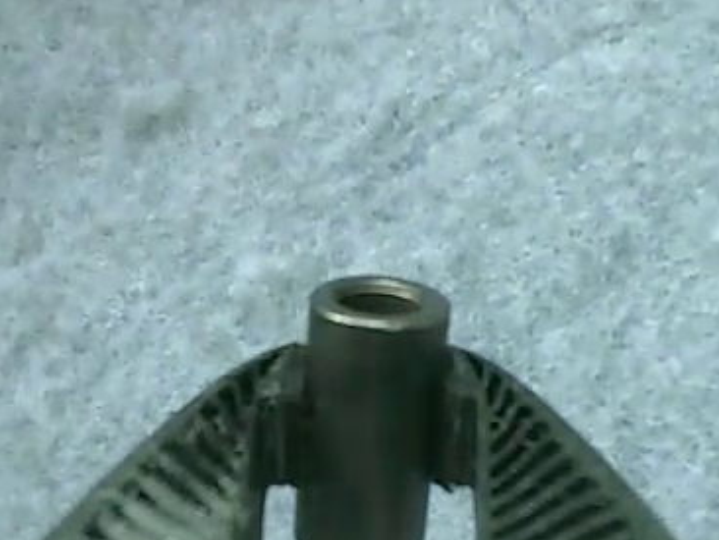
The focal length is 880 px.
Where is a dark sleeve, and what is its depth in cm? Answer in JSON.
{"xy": [372, 419], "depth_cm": 11.1}
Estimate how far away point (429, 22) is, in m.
0.183
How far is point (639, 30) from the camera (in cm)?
17.2
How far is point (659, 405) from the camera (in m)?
0.156
